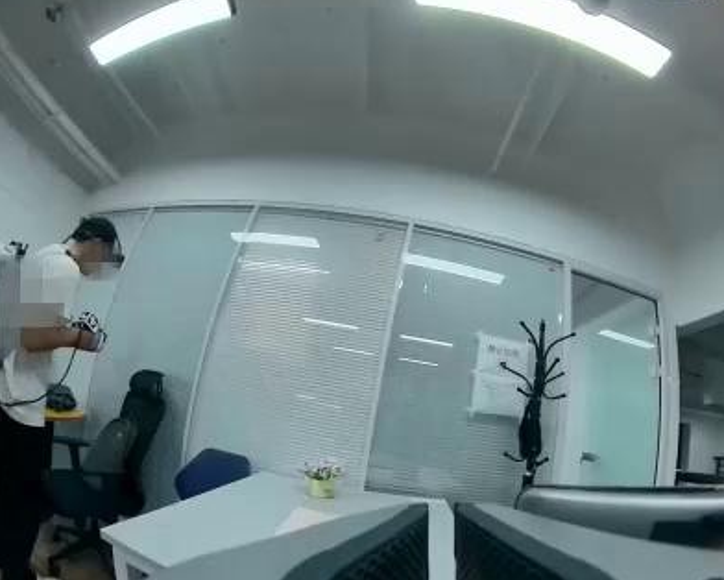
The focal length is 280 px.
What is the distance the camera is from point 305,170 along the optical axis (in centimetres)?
218.0

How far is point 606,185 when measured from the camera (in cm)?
180.2

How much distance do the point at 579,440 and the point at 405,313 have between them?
1.30 metres

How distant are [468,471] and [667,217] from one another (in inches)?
110.25

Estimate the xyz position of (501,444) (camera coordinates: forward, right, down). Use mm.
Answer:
(1182, 714, 804)

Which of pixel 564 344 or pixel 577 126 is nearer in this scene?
pixel 564 344

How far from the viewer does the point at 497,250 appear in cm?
167.8

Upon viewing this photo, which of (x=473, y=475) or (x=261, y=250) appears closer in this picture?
(x=473, y=475)

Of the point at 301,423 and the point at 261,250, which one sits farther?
the point at 261,250

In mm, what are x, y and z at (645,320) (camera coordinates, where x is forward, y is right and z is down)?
(1351, 1996, 94)

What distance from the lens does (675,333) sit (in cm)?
121.3

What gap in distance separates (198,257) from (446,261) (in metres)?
1.69

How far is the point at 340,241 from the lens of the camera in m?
1.86

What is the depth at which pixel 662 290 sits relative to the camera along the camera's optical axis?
1.38 m

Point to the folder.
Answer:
(303, 519)

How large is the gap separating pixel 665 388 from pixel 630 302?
2.266 feet

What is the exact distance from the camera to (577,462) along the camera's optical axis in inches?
41.93

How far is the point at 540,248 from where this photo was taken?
5.305 ft
